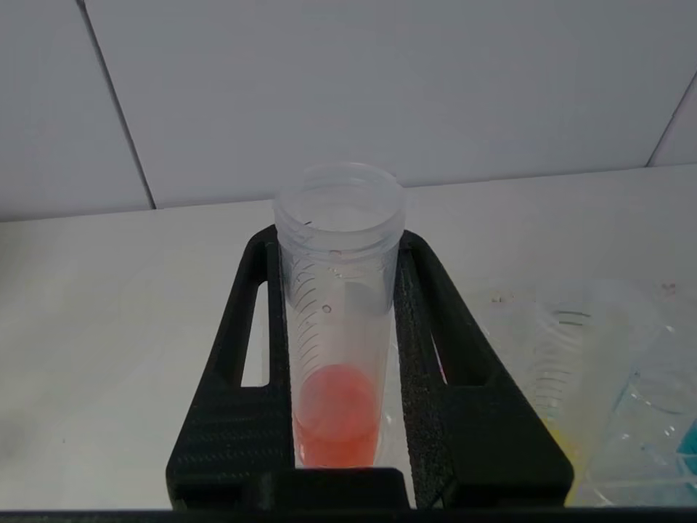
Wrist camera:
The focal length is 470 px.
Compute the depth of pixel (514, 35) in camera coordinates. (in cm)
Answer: 31.2 cm
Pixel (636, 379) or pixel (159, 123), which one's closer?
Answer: pixel (636, 379)
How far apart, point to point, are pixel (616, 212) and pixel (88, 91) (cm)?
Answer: 38.2 cm
